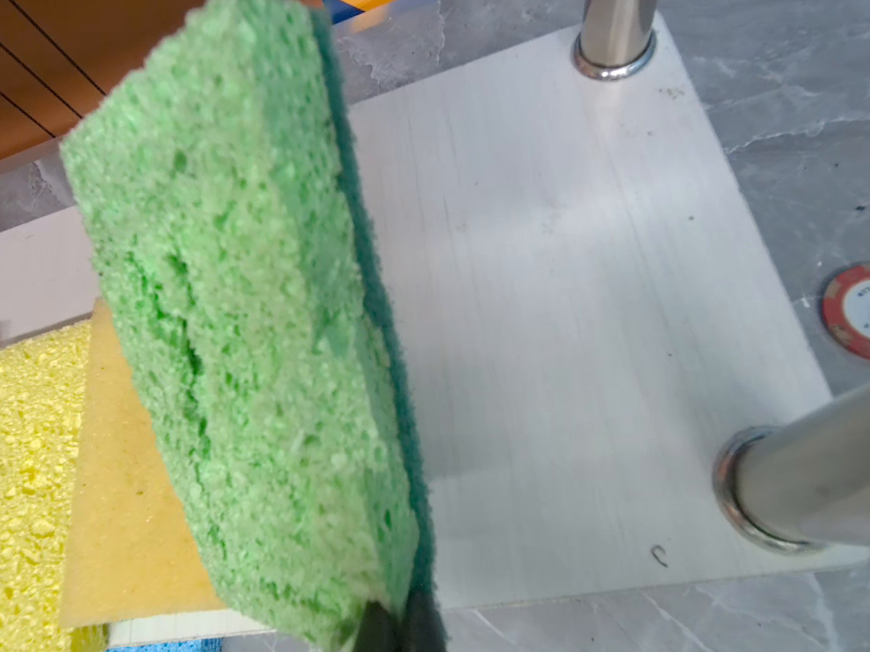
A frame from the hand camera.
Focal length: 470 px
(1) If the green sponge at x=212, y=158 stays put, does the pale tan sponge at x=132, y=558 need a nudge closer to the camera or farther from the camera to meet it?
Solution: closer
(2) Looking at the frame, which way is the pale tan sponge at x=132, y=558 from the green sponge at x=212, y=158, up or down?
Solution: down
